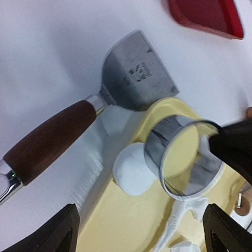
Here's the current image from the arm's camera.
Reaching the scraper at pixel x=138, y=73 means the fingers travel 7mm left, 53mm up and 136mm forward.
